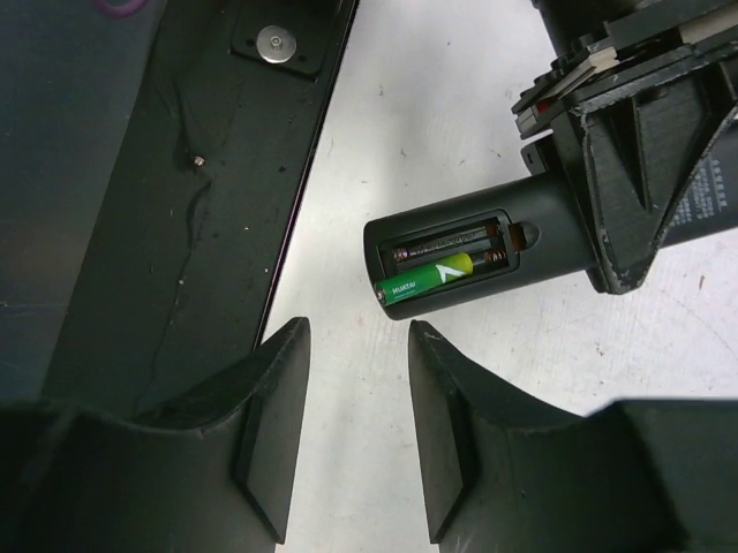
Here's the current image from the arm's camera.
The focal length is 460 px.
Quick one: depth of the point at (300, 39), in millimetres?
347 mm
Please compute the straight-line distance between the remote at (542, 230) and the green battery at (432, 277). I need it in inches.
2.0 in
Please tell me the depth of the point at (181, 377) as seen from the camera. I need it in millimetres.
326 mm
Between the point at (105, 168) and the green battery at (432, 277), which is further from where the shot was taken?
the point at (105, 168)
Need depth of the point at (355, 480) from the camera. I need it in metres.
0.337 m
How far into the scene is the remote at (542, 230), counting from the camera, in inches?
7.5 in
